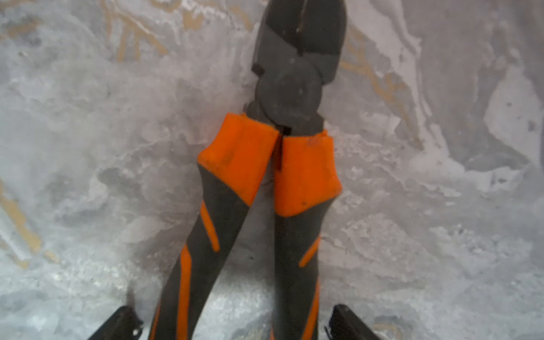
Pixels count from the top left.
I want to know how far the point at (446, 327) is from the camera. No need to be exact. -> Roughly 122 mm.
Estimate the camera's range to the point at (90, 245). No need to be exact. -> Roughly 80 mm.
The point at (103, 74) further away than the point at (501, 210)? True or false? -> False.
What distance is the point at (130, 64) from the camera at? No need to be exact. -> Roughly 74 mm.
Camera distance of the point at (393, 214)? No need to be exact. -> Roughly 105 mm.
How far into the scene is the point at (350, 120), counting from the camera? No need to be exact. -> Roughly 93 mm.
